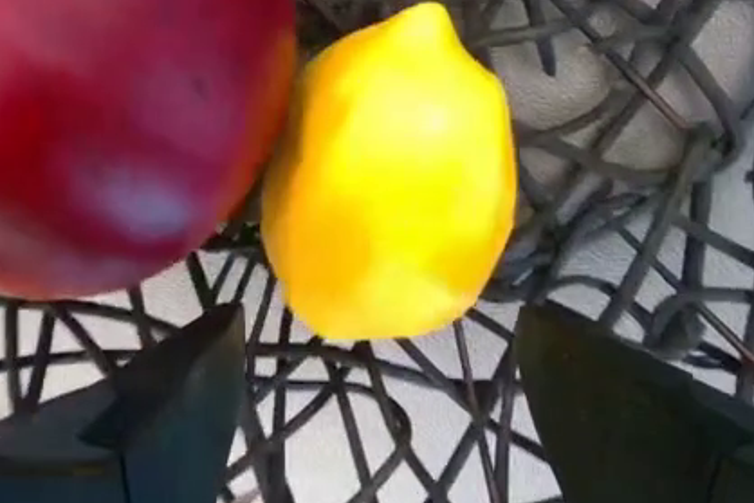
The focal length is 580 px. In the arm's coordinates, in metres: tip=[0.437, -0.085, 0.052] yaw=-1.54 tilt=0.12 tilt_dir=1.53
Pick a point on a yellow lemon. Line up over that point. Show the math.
Yellow lemon: pixel (385, 173)
Spot straight below the gripper: (389, 307)
Gap right in the image ≈ -0.001 m
Gap up in the image ≈ 0.027 m
Image right, in the arm's axes = (cos(yaw), sin(yaw)) = (cos(-1.54), sin(-1.54)) = (0.031, -1.000)
Image up, in the arm's axes = (-sin(yaw), cos(yaw)) = (1.000, 0.031)
Move = gap right × image right + gap up × image up = -0.001 × (0.031, -1.000) + 0.027 × (1.000, 0.031) = (0.027, 0.002) m
Target = tip + move = (0.437, -0.085) + (0.027, 0.002) = (0.464, -0.083) m
Distance to move = √(0.027² + 0.002²) = 0.027 m
Lined up before the move (within 0.02 m)? 0.027 ≥ 0.02, so no
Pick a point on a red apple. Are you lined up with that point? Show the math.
Red apple: pixel (26, 83)
Spot straight below the gripper: (389, 307)
Gap right in the image ≈ -0.045 m
Gap up in the image ≈ 0.046 m
Image right, in the arm's axes = (cos(yaw), sin(yaw)) = (cos(-1.54), sin(-1.54)) = (0.031, -1.000)
Image up, in the arm's axes = (-sin(yaw), cos(yaw)) = (1.000, 0.031)
Move = gap right × image right + gap up × image up = -0.045 × (0.031, -1.000) + 0.046 × (1.000, 0.031) = (0.045, 0.046) m
Target = tip + move = (0.437, -0.085) + (0.045, 0.046) = (0.482, -0.039) m
Distance to move = √(0.045² + 0.046²) = 0.064 m
Lined up (within 0.02 m)? 0.064 ≥ 0.02, so no
